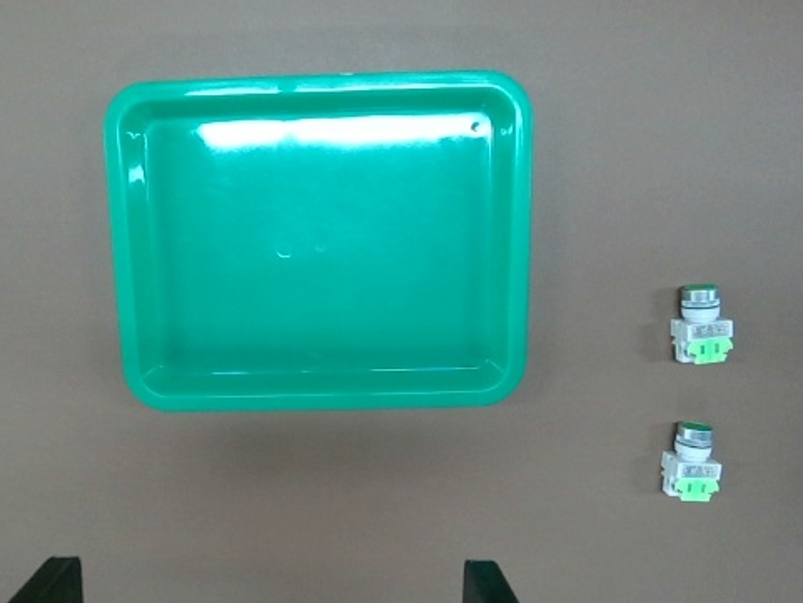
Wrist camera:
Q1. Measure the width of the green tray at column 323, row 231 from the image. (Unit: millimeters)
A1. 328 mm

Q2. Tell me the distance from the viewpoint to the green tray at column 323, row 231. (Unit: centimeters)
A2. 53.9 cm

